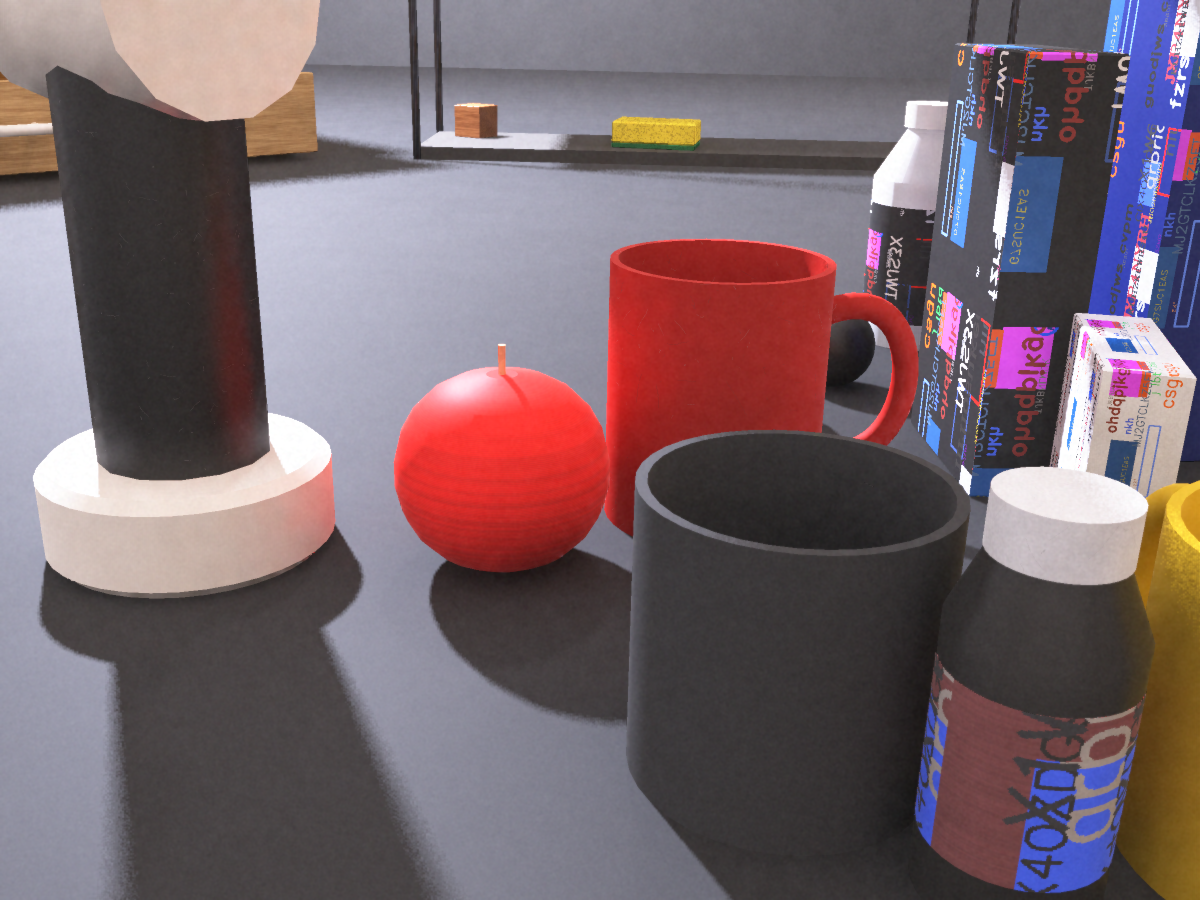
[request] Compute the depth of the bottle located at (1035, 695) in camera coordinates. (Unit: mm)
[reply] around 238 millimetres
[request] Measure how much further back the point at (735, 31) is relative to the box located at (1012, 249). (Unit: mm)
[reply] around 2857 millimetres
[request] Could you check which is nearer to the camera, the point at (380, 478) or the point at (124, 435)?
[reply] the point at (124, 435)
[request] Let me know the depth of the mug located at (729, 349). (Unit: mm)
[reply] around 413 millimetres
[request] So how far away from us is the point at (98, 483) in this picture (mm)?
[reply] around 400 millimetres
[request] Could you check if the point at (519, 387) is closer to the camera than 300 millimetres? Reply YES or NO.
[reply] NO
